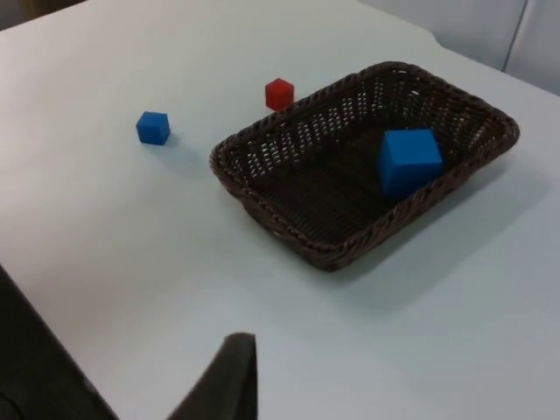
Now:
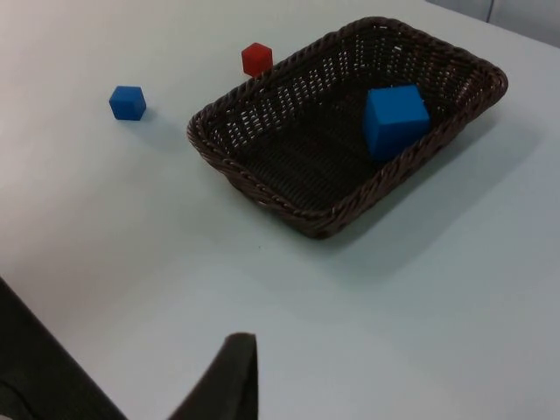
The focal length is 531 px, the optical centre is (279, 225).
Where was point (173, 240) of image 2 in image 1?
[188, 262]
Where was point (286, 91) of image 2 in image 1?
[306, 126]
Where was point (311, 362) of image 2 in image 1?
[315, 391]
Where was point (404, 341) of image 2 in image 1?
[407, 377]
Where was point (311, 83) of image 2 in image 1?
[330, 120]
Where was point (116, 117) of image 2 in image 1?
[141, 141]
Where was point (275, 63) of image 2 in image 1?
[296, 99]
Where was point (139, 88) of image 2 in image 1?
[165, 115]
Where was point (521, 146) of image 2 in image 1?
[530, 194]
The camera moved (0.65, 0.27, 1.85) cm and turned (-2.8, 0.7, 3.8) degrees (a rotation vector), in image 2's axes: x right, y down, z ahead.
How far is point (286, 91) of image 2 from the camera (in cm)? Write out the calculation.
Same point in image 1: (306, 126)
Lens distortion: small
Corrected for the turn = (306, 126) rotated by (2.8, -0.7, -3.8) degrees = (292, 98)
Parallax in y = 98 - 91 = 7 px, too small to triangulate
Depth by eye: about 57.8 cm
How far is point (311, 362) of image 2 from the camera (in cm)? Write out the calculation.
Same point in image 1: (315, 391)
Lens distortion: small
Corrected for the turn = (315, 391) rotated by (2.8, -0.7, -3.8) degrees = (318, 360)
Parallax in x = 318 - 311 = 7 px, too small to triangulate
Depth by eye: about 41.7 cm
